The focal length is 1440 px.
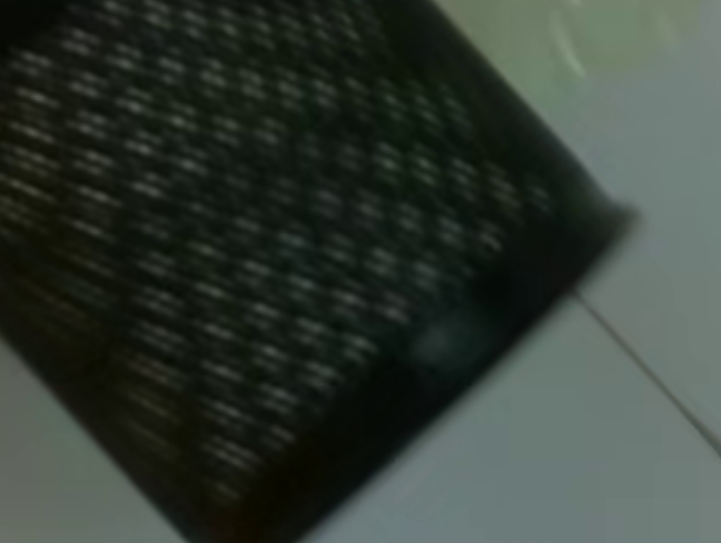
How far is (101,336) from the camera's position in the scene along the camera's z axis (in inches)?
7.70

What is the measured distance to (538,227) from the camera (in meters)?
0.186

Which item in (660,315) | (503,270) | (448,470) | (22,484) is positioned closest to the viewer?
(503,270)

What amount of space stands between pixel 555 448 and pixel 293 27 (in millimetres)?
290

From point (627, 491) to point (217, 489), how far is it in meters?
0.293

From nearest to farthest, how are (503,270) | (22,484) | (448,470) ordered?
1. (503,270)
2. (22,484)
3. (448,470)

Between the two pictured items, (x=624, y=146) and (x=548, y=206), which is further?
(x=624, y=146)

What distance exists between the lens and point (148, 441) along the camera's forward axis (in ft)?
0.642

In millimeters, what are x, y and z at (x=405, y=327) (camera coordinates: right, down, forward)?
(6, 7, 185)

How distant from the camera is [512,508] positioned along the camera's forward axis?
0.439 m

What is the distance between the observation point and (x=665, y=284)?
524 mm

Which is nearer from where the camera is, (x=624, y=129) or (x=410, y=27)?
(x=410, y=27)

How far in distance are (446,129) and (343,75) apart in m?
0.015

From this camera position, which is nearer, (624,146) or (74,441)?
(74,441)

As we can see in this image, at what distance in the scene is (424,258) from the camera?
0.607 ft

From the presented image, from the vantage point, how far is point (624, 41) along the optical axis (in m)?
0.423

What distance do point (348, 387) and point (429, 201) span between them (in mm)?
26

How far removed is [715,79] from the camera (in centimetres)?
60.3

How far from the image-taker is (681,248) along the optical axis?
1.765 feet

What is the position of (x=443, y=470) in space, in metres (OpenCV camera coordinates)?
(0.025, 0.060, 0.435)

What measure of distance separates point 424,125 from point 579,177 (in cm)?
2.5

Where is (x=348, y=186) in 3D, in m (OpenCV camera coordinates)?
(-0.002, -0.011, 0.188)
